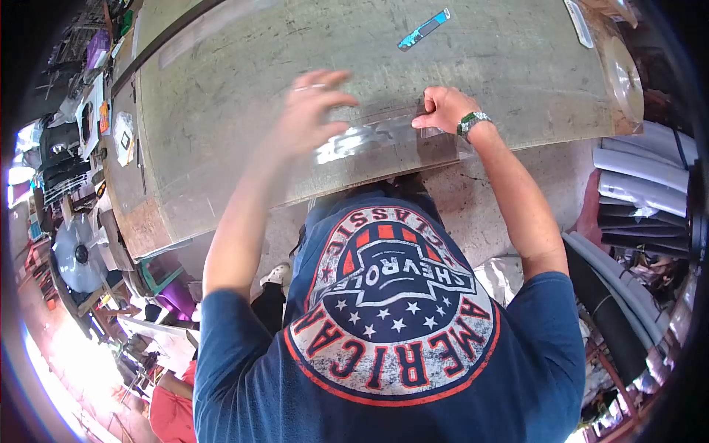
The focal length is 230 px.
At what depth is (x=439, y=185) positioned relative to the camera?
4.136 feet

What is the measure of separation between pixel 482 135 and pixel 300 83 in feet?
0.930

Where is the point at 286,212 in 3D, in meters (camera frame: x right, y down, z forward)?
(-0.434, -0.036, 1.328)

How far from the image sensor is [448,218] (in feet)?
4.383

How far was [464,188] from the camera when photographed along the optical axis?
1.252m

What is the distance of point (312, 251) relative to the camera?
342 millimetres

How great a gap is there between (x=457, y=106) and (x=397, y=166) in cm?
16.8

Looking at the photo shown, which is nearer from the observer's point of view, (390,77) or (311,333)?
(311,333)

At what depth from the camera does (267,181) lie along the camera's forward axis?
287 mm

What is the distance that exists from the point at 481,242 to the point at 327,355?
59.02 inches

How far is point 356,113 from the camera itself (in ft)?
1.291

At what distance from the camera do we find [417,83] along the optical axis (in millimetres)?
371

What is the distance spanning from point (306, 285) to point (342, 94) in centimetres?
28.5

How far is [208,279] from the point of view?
0.266 m

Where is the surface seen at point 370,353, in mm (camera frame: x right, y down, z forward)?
(9, 110, 162)

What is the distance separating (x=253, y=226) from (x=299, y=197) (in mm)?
167

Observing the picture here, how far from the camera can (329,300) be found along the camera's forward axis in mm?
215

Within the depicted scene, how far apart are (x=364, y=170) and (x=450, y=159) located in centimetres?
17.6

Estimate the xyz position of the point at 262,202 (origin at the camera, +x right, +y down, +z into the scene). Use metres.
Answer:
(-0.133, -0.022, 0.294)
